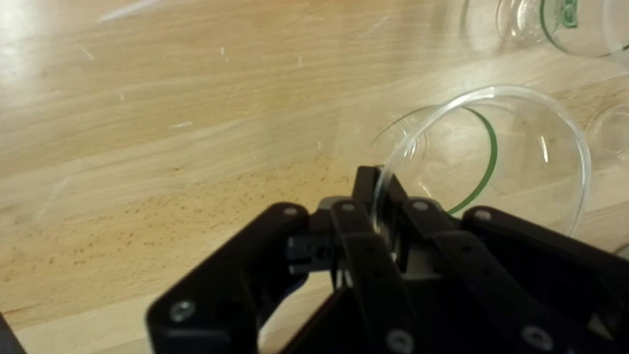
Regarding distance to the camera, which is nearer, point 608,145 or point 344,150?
point 344,150

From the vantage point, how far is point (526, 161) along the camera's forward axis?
1.095 ft

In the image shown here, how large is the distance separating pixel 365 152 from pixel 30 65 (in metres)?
0.250

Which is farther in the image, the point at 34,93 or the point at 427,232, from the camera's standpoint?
the point at 34,93

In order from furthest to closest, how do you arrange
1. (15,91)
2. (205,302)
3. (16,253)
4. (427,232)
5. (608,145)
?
(608,145), (16,253), (15,91), (427,232), (205,302)

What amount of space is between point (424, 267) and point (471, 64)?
23.7 centimetres

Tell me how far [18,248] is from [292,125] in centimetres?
23.6

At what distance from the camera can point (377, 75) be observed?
11.27 inches

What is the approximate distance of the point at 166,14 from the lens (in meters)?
0.251

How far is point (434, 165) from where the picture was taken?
321 millimetres

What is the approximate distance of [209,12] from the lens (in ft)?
0.836

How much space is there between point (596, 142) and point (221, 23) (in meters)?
0.348

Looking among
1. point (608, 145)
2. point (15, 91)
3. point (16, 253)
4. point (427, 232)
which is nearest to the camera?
point (427, 232)

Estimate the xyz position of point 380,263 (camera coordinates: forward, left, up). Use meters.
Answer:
(0.094, -0.017, -0.022)

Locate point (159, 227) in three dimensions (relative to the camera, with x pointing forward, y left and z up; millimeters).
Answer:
(301, 127, -42)

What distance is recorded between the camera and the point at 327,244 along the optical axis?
124 mm

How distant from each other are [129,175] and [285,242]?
213 millimetres

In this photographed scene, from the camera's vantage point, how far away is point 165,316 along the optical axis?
3.23 inches

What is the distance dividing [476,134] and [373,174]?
0.645 feet

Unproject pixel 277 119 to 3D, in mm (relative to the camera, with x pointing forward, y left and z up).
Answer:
(286, 29, 46)

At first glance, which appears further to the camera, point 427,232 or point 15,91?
point 15,91

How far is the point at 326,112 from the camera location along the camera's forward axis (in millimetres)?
290

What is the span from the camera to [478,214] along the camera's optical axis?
0.125m
